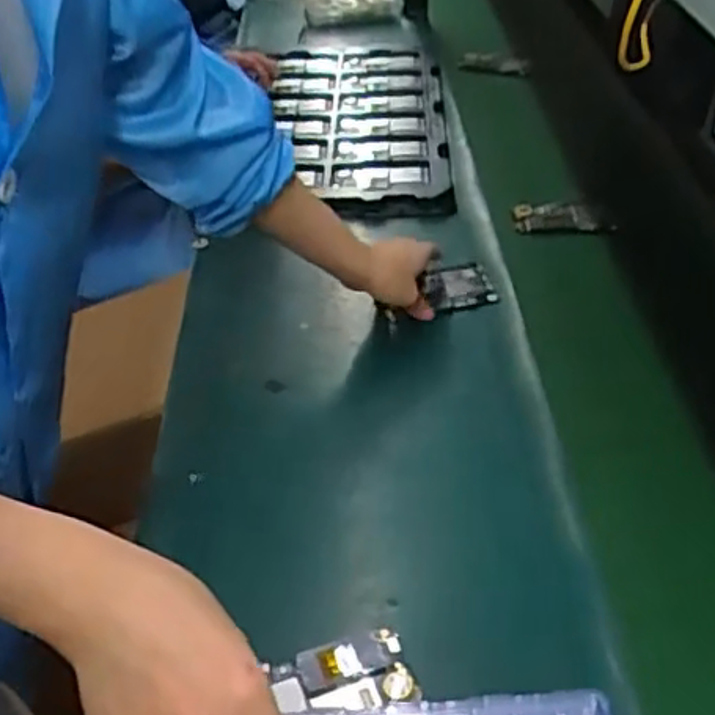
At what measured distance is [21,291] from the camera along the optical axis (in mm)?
560

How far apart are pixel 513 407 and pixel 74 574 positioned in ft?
1.666

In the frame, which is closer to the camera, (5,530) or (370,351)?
(5,530)

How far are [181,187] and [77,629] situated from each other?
1.455 feet

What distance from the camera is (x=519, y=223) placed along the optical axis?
1.102 metres

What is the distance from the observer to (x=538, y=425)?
2.632 ft

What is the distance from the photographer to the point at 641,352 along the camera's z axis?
103.1cm

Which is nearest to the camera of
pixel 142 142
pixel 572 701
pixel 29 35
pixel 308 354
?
pixel 572 701

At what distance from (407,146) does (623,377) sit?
0.429 metres

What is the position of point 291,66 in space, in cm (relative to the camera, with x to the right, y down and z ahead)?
(-10.3, -45.9, 142.7)

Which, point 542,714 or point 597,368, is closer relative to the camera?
point 542,714

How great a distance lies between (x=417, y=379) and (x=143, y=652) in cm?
53.1

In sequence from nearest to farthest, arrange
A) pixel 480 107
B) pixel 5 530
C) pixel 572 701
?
pixel 5 530
pixel 572 701
pixel 480 107

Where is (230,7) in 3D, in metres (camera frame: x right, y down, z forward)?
(-0.285, -0.790, 2.042)

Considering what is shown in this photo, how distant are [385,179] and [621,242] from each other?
1.002 ft

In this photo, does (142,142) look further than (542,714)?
Yes

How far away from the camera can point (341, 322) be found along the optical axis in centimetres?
94.7

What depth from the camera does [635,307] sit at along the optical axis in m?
1.030

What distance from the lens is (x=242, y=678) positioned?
1.252 ft

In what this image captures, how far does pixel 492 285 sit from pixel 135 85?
44.4cm

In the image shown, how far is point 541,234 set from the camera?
109.5 cm

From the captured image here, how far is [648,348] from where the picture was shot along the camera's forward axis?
102.8 cm

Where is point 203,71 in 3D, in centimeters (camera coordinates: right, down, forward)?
(-12.2, -22.8, 72.1)
